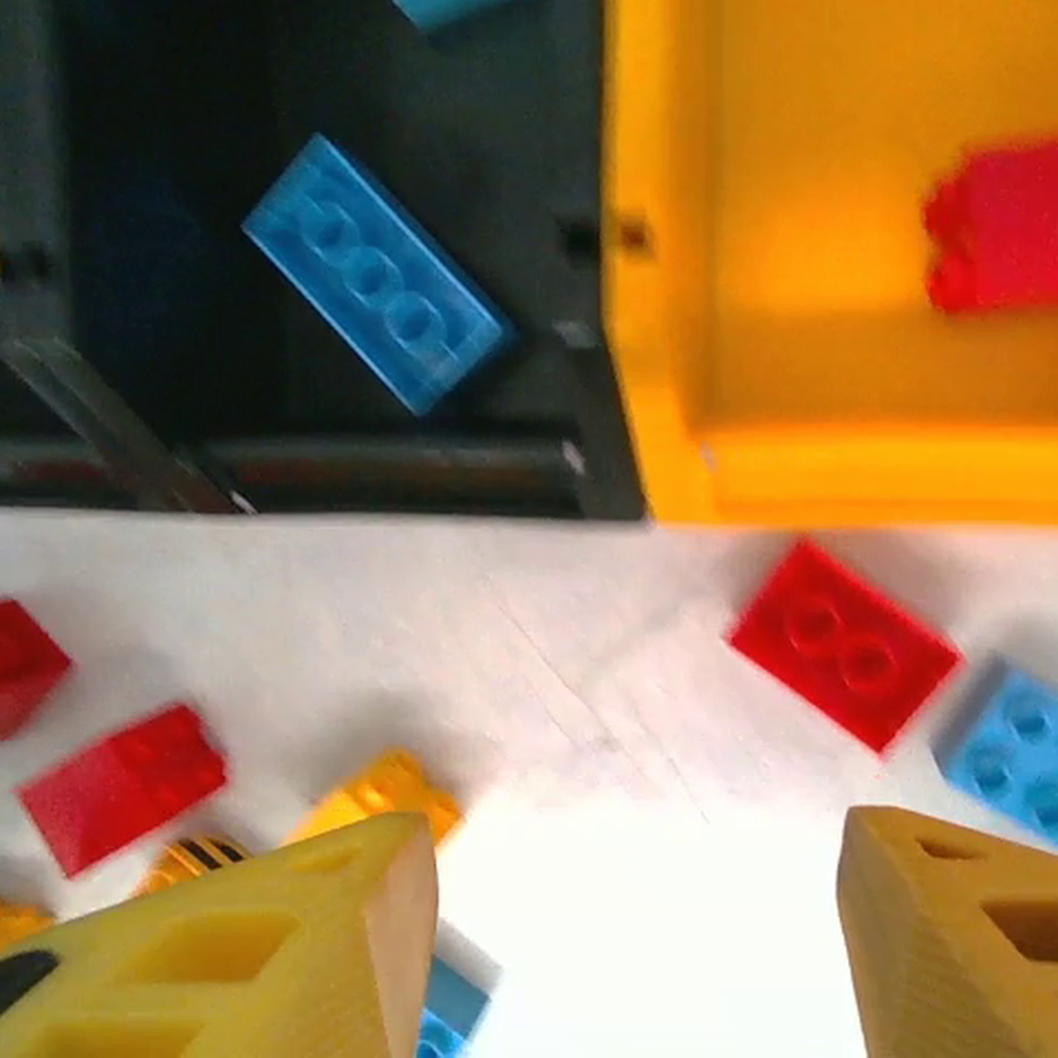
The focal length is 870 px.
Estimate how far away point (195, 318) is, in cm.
21.2
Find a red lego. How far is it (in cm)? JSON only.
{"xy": [818, 627], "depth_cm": 21.0}
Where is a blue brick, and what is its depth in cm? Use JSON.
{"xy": [329, 225], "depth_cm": 21.7}
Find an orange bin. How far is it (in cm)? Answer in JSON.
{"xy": [799, 391], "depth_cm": 22.1}
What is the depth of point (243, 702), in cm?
26.7
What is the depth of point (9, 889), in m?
0.294
